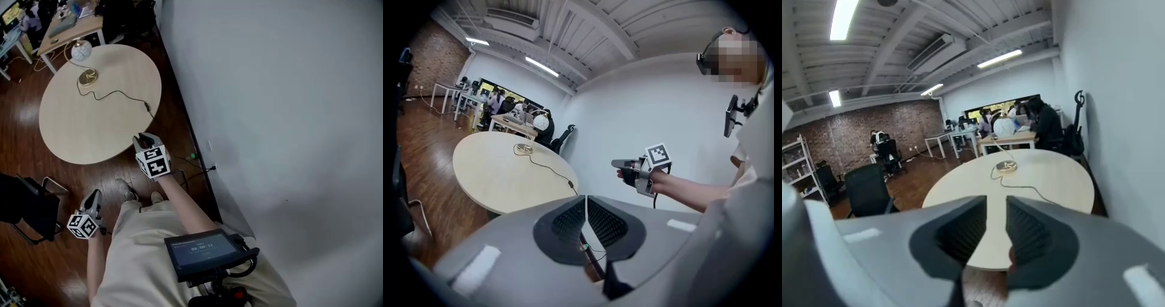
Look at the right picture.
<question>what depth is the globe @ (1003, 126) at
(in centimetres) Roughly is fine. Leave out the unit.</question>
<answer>68</answer>
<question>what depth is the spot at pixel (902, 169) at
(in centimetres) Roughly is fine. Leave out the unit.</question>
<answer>402</answer>
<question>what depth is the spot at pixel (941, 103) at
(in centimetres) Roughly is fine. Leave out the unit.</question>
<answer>573</answer>
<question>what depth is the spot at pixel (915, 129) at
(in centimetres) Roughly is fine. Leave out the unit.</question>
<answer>541</answer>
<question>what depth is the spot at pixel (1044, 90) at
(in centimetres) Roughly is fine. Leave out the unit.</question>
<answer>317</answer>
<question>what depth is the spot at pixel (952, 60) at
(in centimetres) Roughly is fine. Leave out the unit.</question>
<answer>273</answer>
